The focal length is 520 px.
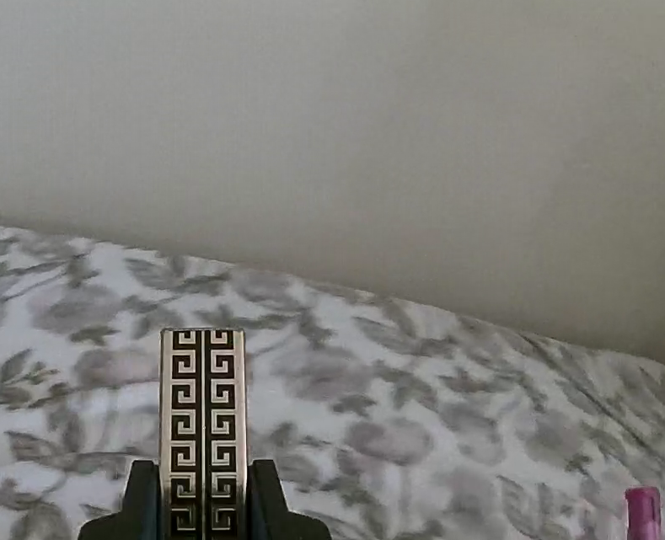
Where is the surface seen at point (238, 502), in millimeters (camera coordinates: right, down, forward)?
(-18, 49, 100)

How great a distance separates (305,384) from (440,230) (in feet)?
0.686

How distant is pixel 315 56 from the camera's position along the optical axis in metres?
0.406

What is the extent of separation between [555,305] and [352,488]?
34.2 cm

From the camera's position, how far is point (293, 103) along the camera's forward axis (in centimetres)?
42.8

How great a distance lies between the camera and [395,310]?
19.18 inches

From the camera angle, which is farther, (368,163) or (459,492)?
(368,163)

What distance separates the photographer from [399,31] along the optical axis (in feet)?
1.291

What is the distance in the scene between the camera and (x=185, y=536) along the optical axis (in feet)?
0.308

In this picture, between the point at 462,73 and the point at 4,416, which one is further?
the point at 462,73

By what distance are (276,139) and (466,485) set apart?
321 mm

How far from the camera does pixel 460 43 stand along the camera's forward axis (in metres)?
0.398

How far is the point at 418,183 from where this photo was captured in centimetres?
47.3

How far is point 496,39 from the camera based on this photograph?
39.5 cm

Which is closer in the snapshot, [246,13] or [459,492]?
[459,492]

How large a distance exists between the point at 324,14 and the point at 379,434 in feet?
1.075

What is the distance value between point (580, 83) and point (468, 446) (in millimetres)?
328

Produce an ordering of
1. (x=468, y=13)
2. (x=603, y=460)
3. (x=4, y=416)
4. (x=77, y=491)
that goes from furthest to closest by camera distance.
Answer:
1. (x=603, y=460)
2. (x=468, y=13)
3. (x=4, y=416)
4. (x=77, y=491)

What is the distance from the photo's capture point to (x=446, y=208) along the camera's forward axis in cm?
48.7

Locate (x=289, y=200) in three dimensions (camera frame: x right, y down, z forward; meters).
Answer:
(-0.038, -0.064, 0.479)

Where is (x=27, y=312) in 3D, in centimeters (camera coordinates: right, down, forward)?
(-25.0, 3.1, 37.5)

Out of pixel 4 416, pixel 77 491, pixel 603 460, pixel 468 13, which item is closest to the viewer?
pixel 77 491

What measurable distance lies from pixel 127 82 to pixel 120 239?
165 millimetres
